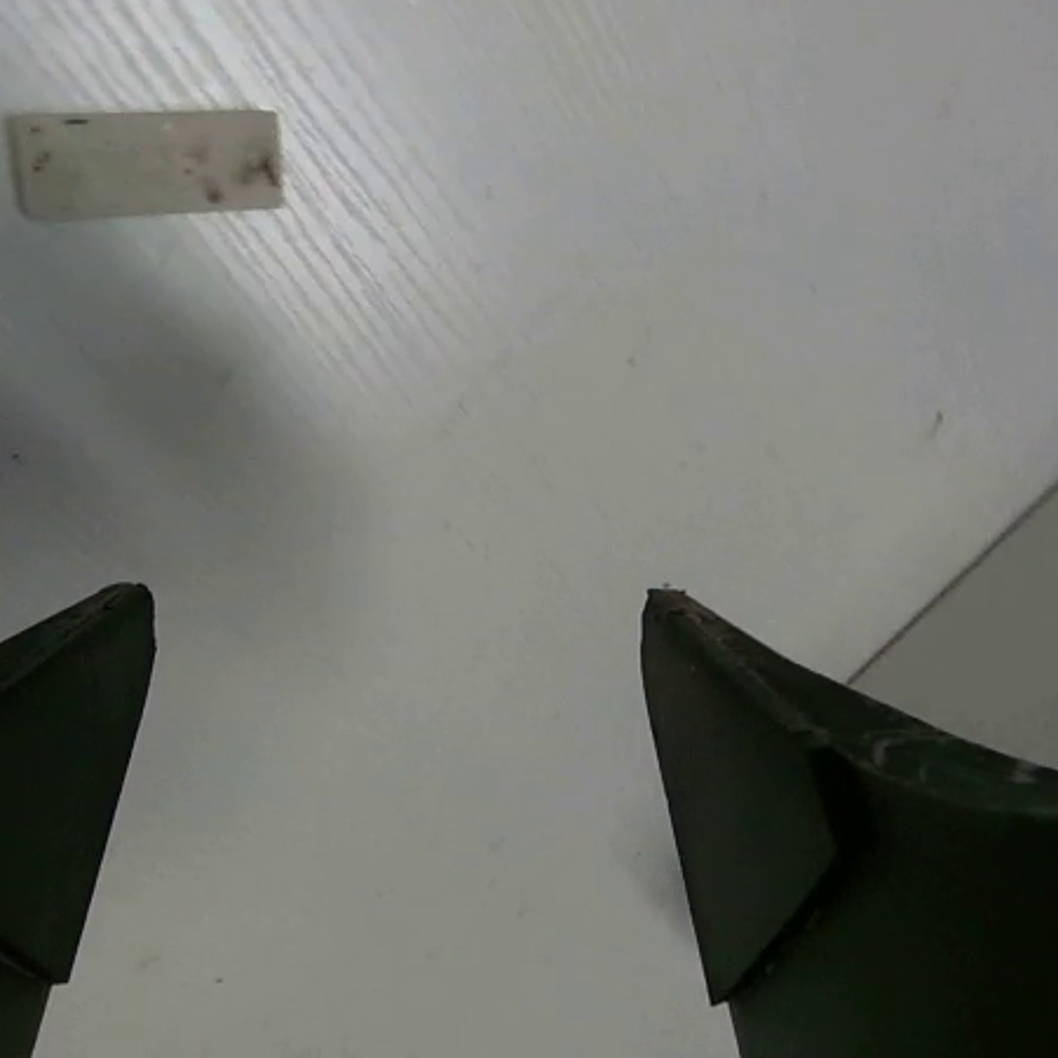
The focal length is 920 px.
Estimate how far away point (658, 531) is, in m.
0.304
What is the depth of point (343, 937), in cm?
32.1
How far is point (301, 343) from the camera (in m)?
0.234
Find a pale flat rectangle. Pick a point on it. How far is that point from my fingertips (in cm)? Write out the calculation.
Where the fingertips would meet: at (392, 607), depth ≈ 14.9 cm
Pale flat rectangle: at (144, 163), depth ≈ 20.0 cm
Ahead = object depth - fingertip depth = 20.0 - 14.9 = 5.1 cm
Right of the fingertips ≈ -5.6 cm
Down from the fingertips ≈ -9.1 cm
Distance = √(ahead² + right² + down²) = √(5.1² + (-5.6)² + (-9.1)²) = 11.8 cm
